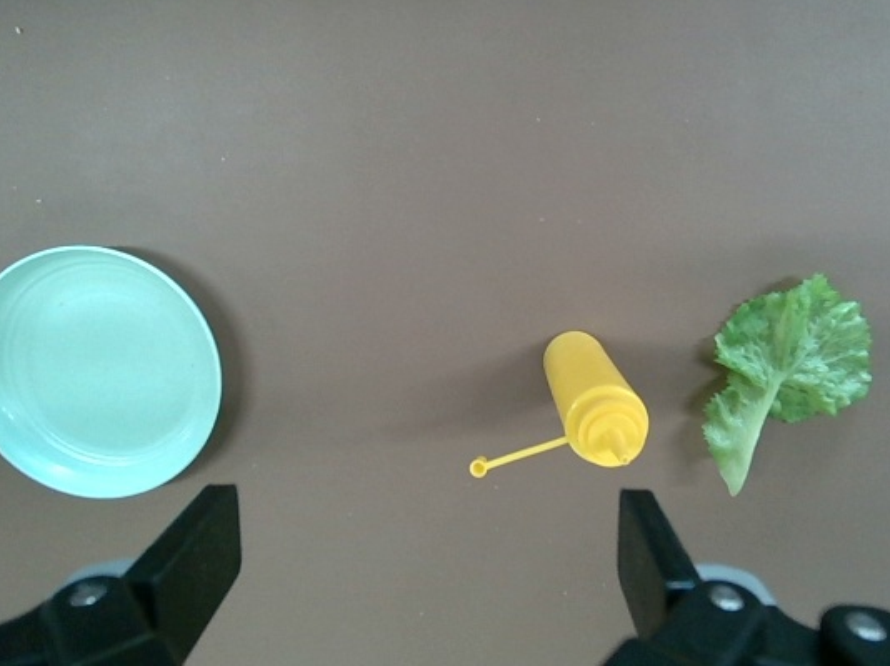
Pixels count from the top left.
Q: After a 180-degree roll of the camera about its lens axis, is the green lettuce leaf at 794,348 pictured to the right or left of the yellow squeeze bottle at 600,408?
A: left
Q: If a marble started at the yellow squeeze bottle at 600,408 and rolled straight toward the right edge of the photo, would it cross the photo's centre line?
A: no
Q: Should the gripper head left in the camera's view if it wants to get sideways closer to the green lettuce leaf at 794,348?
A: no
